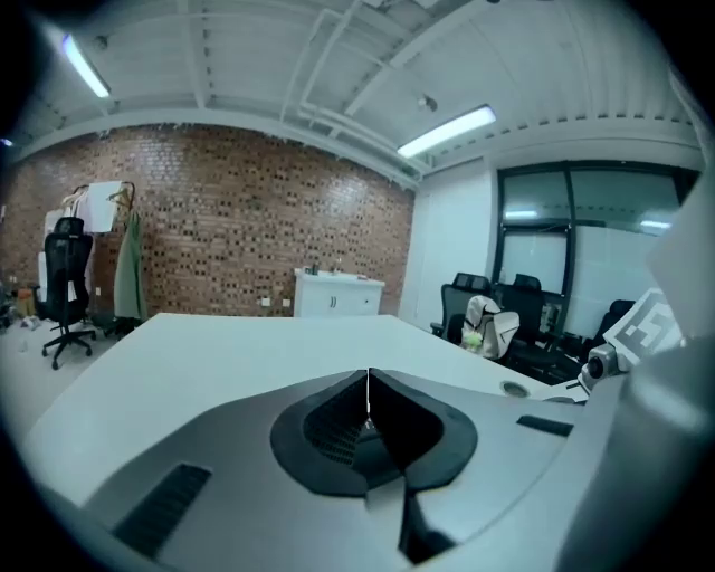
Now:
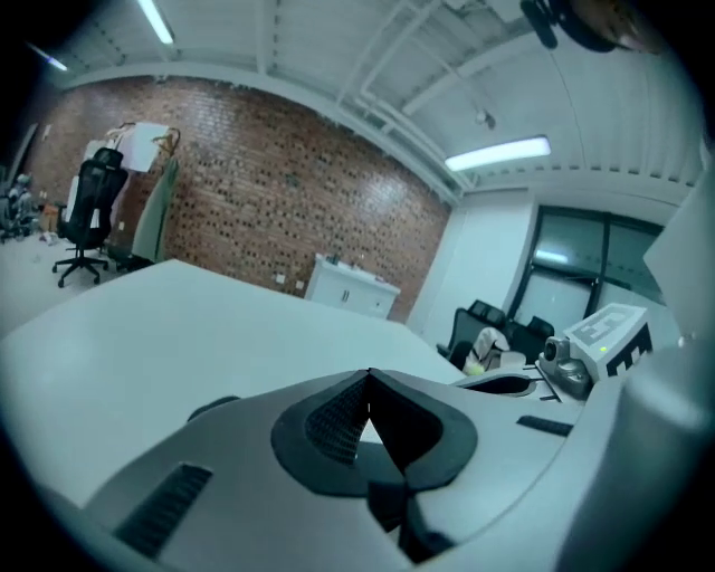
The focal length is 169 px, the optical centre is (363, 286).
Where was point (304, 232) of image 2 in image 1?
[277, 252]
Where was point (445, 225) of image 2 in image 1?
[412, 210]
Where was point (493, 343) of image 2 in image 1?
[483, 309]
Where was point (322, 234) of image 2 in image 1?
[295, 248]
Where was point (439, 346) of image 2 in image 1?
[433, 325]
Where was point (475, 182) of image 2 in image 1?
[431, 163]
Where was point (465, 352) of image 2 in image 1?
[459, 324]
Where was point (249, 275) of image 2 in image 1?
[234, 306]
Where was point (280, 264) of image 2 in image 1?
[262, 287]
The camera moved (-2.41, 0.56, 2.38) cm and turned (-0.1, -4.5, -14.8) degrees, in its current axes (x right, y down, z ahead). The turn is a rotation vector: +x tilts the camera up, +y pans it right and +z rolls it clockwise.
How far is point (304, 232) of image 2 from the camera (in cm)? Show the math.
Match in image 1: (277, 252)
Lens distortion: small
With the camera's turn undone = (277, 252) rotated by (0.1, 4.5, 14.8) degrees = (304, 234)
Disparity in y = 234 - 232 = 2 px, too small to triangulate
Depth ≈ 184.7 cm
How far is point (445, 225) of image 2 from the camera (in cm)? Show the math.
Match in image 1: (412, 210)
Lens distortion: too large to triangulate
Depth ≈ 260.1 cm
